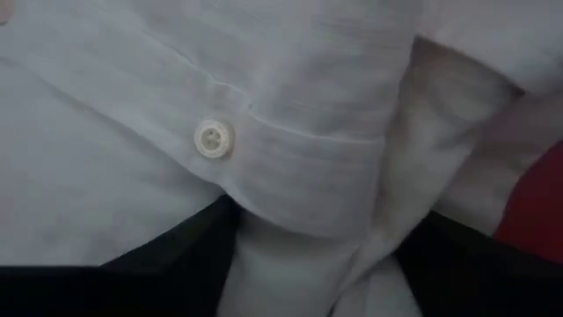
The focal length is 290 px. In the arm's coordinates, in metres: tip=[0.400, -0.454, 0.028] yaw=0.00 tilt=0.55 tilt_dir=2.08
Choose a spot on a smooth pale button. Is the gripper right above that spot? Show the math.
Smooth pale button: at (213, 139)
Where the gripper would land: (311, 209)
Gap right in the picture ≈ -0.029 m
Gap up in the picture ≈ 0.024 m
Picture right, in the arm's axes = (cos(yaw), sin(yaw)) = (cos(0.00), sin(0.00)) = (1.000, 0.000)
Picture up, in the arm's axes = (-sin(yaw), cos(yaw)) = (0.000, 1.000)
Move = gap right · picture right + gap up · picture up = -0.029 · (1.000, 0.000) + 0.024 · (0.000, 1.000) = (-0.029, 0.024) m
Goal = tip + move = (0.400, -0.454) + (-0.029, 0.024) = (0.371, -0.430) m
Distance to move = √((-0.029)² + 0.024²) = 0.038 m
Lined up (within 0.02 m)? 0.038 ≥ 0.02, so no
